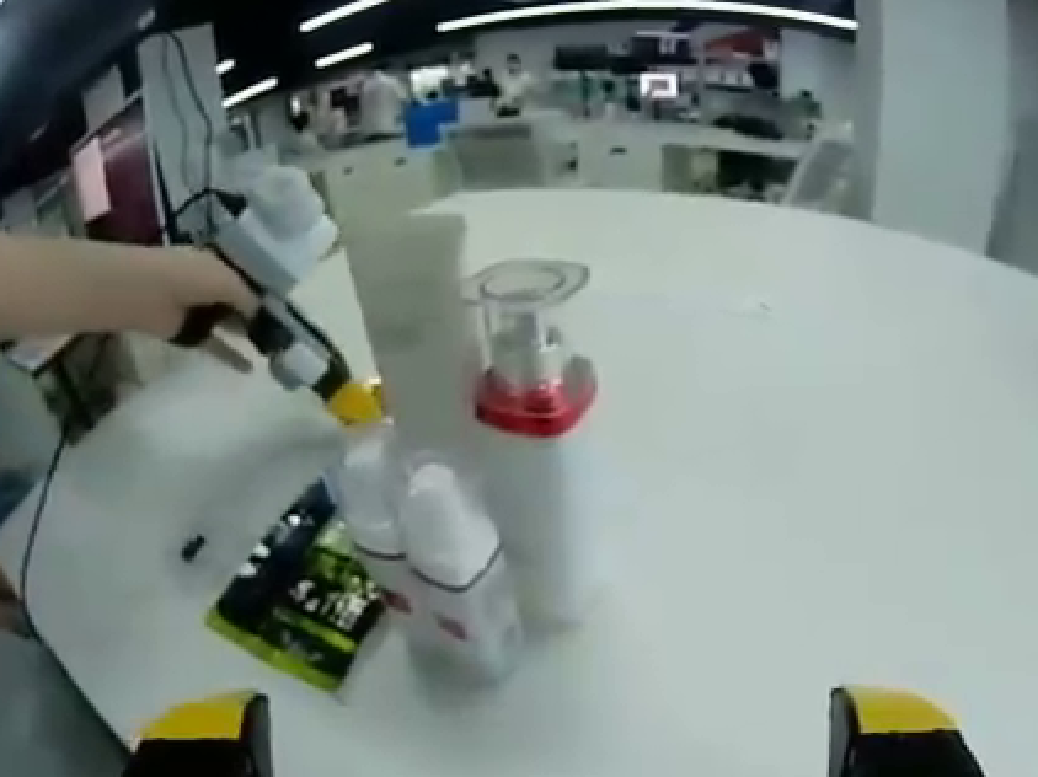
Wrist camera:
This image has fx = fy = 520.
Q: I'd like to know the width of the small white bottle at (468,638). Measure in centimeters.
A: 3.2 cm
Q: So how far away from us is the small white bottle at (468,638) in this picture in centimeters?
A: 19.5 cm
